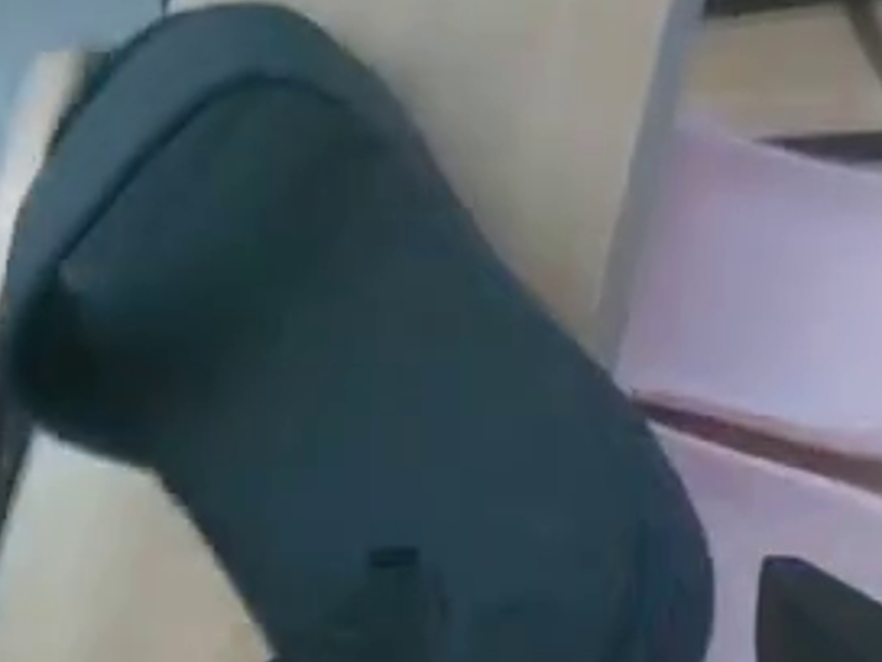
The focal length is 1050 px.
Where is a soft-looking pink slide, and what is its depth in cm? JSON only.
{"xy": [844, 287], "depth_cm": 29.9}
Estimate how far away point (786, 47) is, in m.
0.362
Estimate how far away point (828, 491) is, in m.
0.291
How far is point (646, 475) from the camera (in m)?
0.168
